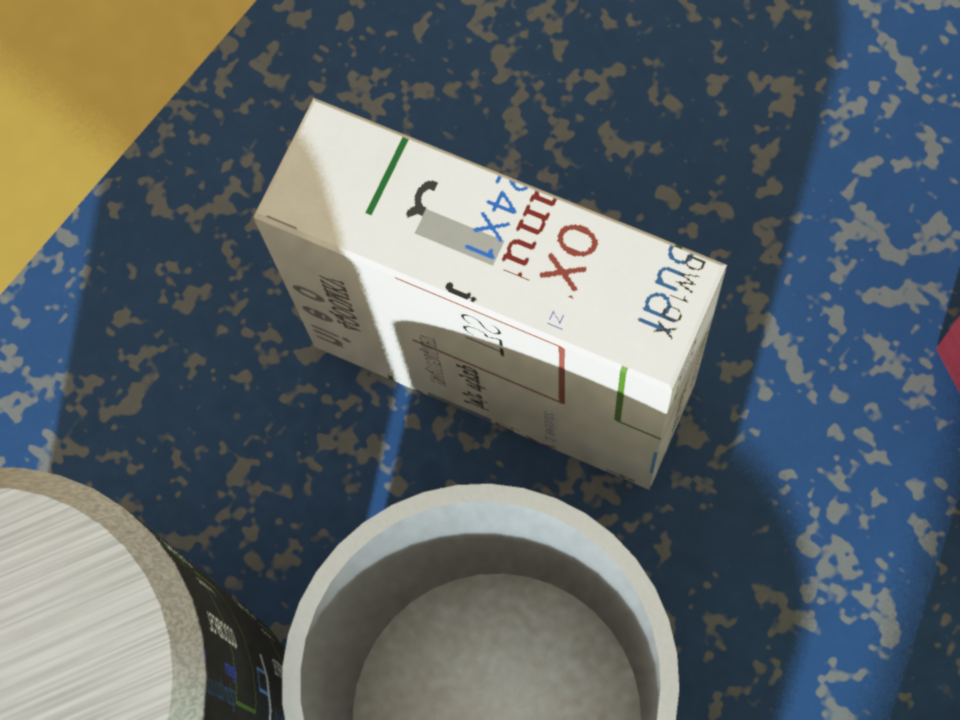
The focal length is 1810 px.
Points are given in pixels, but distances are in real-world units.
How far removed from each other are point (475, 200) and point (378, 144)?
0.020m

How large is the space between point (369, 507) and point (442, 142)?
0.280 feet

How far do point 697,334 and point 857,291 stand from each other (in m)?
0.096

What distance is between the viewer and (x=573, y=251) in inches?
12.36

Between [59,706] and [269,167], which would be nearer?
[59,706]

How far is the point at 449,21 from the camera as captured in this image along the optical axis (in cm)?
41.9

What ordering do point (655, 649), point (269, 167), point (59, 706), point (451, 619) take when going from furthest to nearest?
point (269, 167) > point (451, 619) > point (655, 649) > point (59, 706)

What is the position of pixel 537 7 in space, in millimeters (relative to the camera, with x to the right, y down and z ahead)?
(13, -82, 419)

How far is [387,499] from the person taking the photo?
0.389 meters

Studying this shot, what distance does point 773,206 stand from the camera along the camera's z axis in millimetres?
403

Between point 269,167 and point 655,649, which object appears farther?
point 269,167

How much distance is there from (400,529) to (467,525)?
0.060 ft

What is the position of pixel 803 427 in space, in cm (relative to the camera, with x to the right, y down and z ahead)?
(7.0, 1.5, 38.9)

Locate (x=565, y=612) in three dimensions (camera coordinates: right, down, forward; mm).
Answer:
(18, 53, 377)

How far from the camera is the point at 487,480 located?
0.389 m

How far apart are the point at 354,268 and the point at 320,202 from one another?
0.043 feet

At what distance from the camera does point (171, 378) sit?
15.68 inches

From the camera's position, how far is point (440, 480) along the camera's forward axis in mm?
389

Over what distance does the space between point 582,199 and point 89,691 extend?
0.611ft

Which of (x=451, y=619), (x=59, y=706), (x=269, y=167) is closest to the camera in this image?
(x=59, y=706)

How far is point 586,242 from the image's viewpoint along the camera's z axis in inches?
12.37

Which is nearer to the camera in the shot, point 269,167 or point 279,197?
point 279,197

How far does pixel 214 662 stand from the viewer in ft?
0.888
